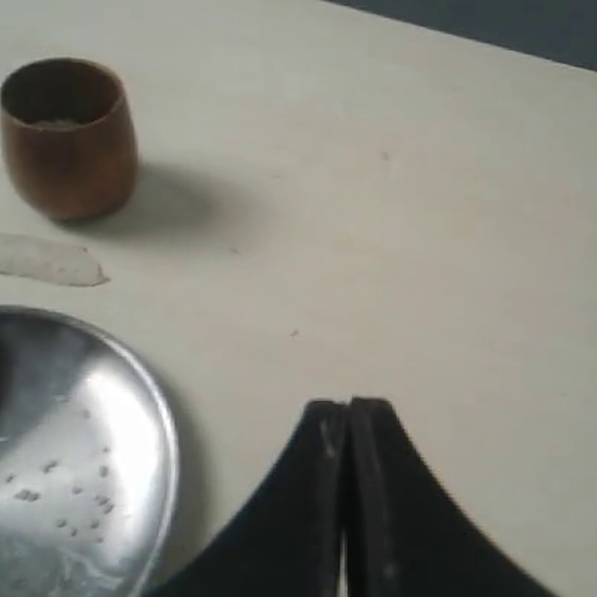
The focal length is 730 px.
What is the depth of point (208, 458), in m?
0.37
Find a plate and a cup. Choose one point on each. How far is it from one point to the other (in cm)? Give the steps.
Plate: at (61, 493), depth: about 34.4 cm
Cup: at (67, 134), depth: about 38.8 cm
Offset across the image: about 17.6 cm
Depth offset = 38.8 - 34.4 = 4.4 cm
Total distance = sqrt(offset across the image^2 + depth offset^2) = sqrt(17.6^2 + 4.4^2) = 18.1 cm
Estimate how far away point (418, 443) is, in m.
0.39
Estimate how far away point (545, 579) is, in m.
0.35
